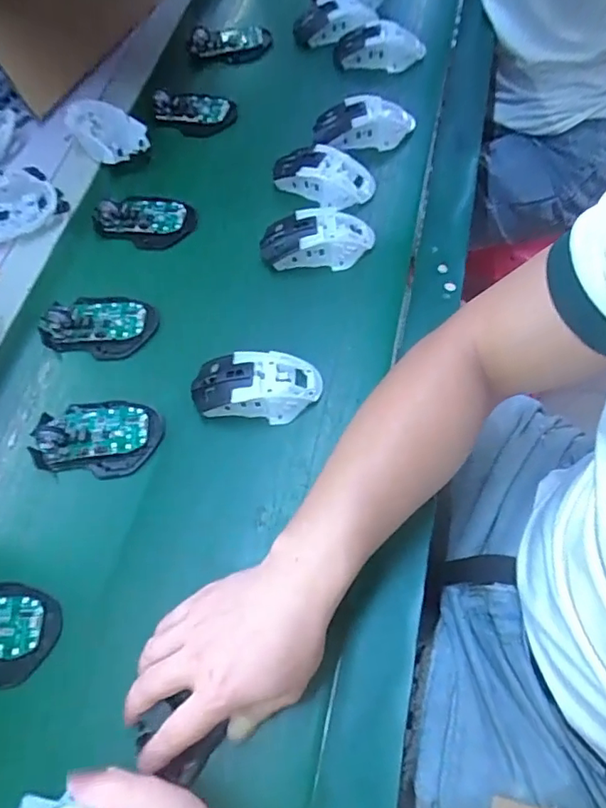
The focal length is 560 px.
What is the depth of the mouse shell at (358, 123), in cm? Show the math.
Endpoints: (315, 121), (416, 124)
Actual size ≈ 11.8 cm
Size in the image = √((416 - 315)² + (124 - 121)²) = 101 px
Distance = focal length · actual size / size in the image = 560 · 11.8 / 101 = 65.4 cm
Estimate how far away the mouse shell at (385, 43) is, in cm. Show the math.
Endpoints: (334, 47), (426, 54)
Actual size ≈ 11.7 cm
Size in the image = √((426 - 334)² + (54 - 47)²) = 92 px
Distance = focal length · actual size / size in the image = 560 · 11.7 / 92 = 71.2 cm
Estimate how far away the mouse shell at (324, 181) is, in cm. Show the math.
Endpoints: (277, 159), (373, 196)
Actual size ≈ 11.4 cm
Size in the image = √((373 - 277)² + (196 - 159)²) = 103 px
Distance = focal length · actual size / size in the image = 560 · 11.4 / 103 = 62.0 cm
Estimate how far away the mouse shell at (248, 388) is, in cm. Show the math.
Endpoints: (193, 380), (322, 395)
Actual size ≈ 11.9 cm
Size in the image = √((322 - 193)² + (395 - 380)²) = 130 px
Distance = focal length · actual size / size in the image = 560 · 11.9 / 130 = 51.3 cm
